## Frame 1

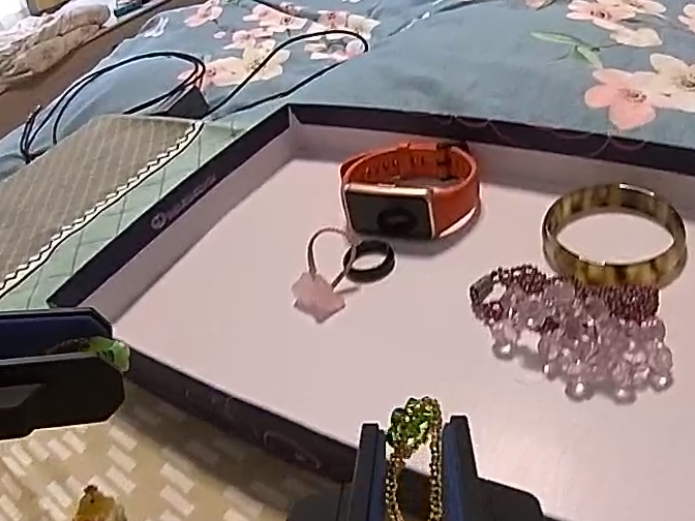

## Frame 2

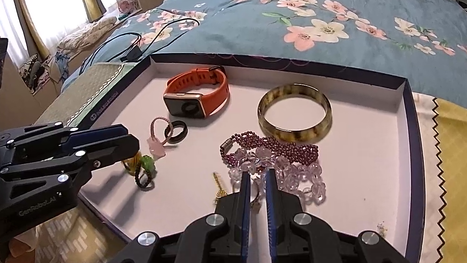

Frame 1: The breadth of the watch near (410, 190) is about 62 mm.
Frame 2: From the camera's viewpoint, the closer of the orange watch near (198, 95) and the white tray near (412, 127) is the white tray.
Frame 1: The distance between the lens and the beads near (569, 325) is 226 mm.
